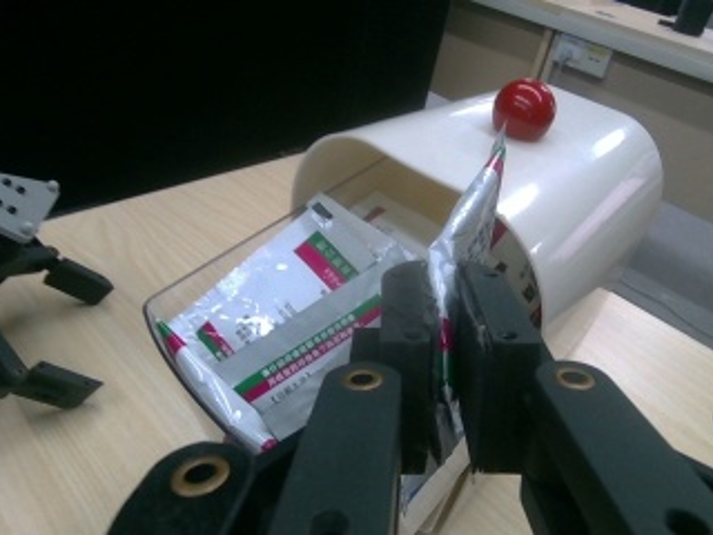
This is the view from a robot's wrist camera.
From where the camera sits, does the point at [306, 250] lie nearer than the point at [482, 81]?
Answer:
Yep
Can you see a red knob?
Answer:
Yep
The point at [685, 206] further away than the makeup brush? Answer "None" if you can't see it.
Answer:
None
